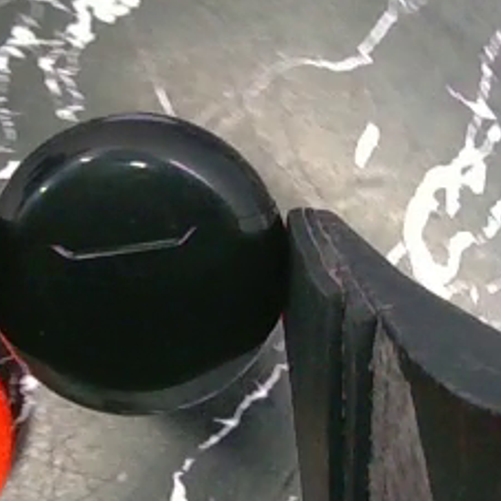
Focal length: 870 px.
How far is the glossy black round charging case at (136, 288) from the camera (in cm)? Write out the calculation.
Actual span ≈ 4.8 cm
Edge pixels: (136, 115), (136, 413)
Apparent span = 413 − 115 = 298 px
Distance = focal length × actual span ÷ apparent span = 870 × 4.8 ÷ 298 = 14.0 cm
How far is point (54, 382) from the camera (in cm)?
13.8
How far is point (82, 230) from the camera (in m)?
0.132
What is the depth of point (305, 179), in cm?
20.7
